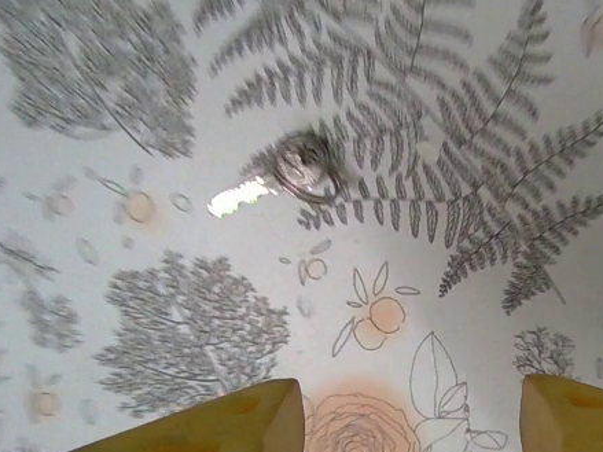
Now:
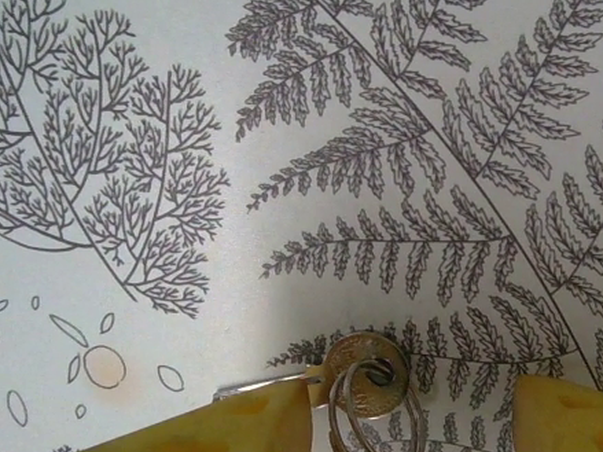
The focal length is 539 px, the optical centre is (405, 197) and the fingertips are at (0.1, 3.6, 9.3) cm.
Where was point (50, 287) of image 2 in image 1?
[98, 161]
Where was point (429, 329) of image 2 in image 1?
[334, 123]
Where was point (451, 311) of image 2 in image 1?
[345, 107]
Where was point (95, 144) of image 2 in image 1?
[114, 61]
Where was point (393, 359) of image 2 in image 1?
[316, 148]
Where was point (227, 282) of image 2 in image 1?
[208, 127]
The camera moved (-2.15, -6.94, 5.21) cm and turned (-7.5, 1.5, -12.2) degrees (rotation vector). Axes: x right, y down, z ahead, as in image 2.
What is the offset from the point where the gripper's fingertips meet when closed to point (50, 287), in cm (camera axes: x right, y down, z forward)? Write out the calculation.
In image 1: (98, 161)
Lens distortion: small
With the camera's turn undone = (98, 161) rotated by (7.5, -1.5, 12.2) degrees = (94, 20)
Parallax in y = 20 - 287 = -267 px
Pixels from centre = 20 - 197 = -177 px
Depth = (focal length * move down - pixels from centre * move ahead) / parallax = (539 * (-6.94) - (-177) * 5.21) / (-267) = (-3740.66 - (-922.17)) / (-267) = -2818.49 / (-267) = 10.6 cm
Right of the camera = (x - centre x) * depth / focal length = (50 - 405) * 10.6 / 539 = -7.0 cm
Down from the camera = (y - centre y) * depth / focal length = (287 - 197) * 10.6 / 539 = 1.8 cm
From the fingertips = (right, down, depth) - fingertips = (-7.0, 1.8, 10.6) - (0.1, 3.6, 9.3) = (-7.1, -1.8, 1.3) cm
Would the fingertips close on that exact spot? no
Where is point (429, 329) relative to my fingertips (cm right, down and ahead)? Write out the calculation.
In image 1: (334, 123)
Lens distortion: small
With the camera's turn undone = (334, 123) rotated by (7.5, -1.5, 12.2) degrees = (343, 34)
Parallax in y = 34 - 329 = -295 px
Pixels from centre = 34 - 197 = -163 px
Depth = (focal length * move down - pixels from centre * move ahead) / parallax = (539 * (-6.94) - (-163) * 5.21) / (-295) = (-3740.66 - (-849.23)) / (-295) = -2891.43 / (-295) = 9.8 cm
Right of the camera = (x - centre x) * depth / focal length = (429 - 405) * 9.8 / 539 = 0.4 cm
Down from the camera = (y - centre y) * depth / focal length = (329 - 197) * 9.8 / 539 = 2.4 cm
From the fingertips = (right, down, depth) - fingertips = (0.4, 2.4, 9.8) - (0.1, 3.6, 9.3) = (0.3, -1.2, 0.5) cm
Would the fingertips close on that exact spot? maybe
